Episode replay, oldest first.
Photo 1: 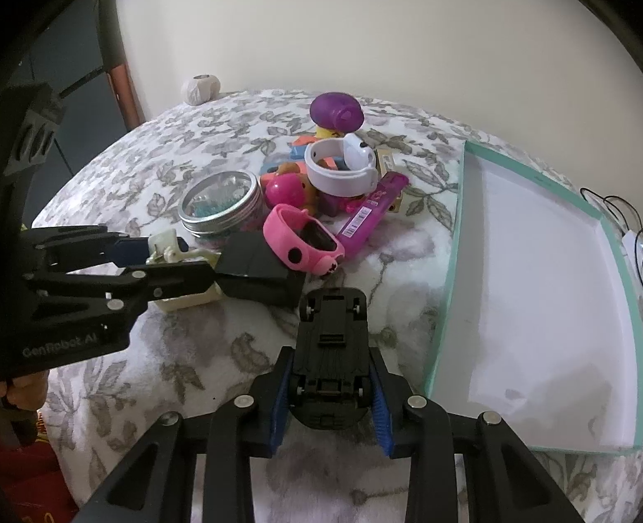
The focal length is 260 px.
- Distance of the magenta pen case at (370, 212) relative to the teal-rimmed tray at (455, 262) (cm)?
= 7.0
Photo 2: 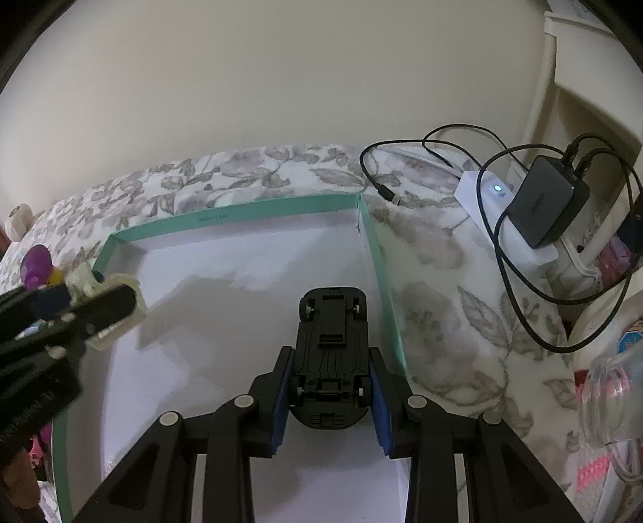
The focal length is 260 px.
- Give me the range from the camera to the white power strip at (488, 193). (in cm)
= 18.7
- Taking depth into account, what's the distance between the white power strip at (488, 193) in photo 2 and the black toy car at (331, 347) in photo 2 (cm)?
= 19.3
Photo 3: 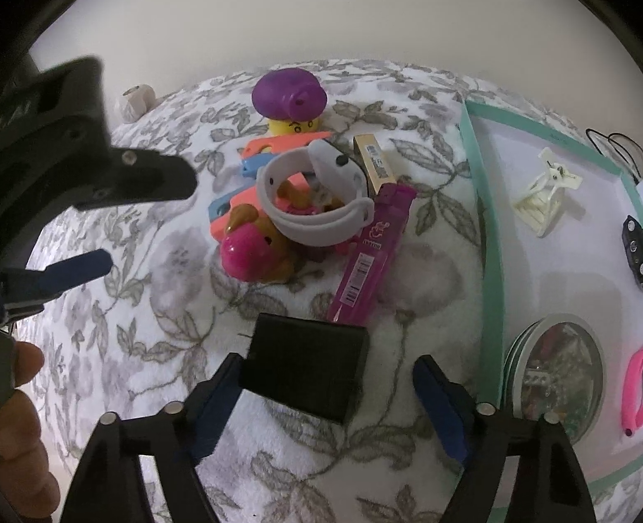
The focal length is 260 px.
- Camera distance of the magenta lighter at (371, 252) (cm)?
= 12.4
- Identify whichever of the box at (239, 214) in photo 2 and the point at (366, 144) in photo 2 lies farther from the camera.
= point at (366, 144) in photo 2
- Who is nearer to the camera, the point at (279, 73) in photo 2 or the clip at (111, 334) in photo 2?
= clip at (111, 334) in photo 2
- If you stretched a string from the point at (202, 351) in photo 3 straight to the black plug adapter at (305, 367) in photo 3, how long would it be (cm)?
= 7.7
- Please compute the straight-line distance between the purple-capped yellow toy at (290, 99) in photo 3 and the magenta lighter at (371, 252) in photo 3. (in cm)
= 13.5
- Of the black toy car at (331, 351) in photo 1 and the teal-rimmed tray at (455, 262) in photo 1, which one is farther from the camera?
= teal-rimmed tray
